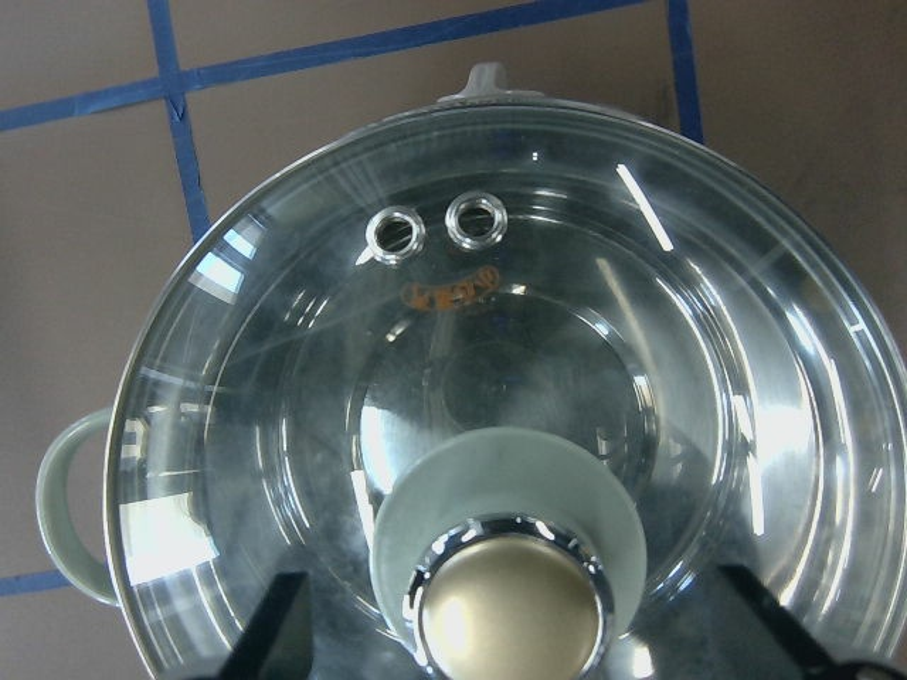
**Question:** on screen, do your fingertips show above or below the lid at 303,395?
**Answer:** Below.

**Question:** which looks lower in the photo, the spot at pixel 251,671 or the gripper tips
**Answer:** The spot at pixel 251,671.

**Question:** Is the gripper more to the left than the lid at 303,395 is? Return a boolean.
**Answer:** False

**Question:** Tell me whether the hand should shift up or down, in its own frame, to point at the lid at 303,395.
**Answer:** Up.

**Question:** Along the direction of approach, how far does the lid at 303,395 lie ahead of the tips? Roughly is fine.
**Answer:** 10 centimetres.

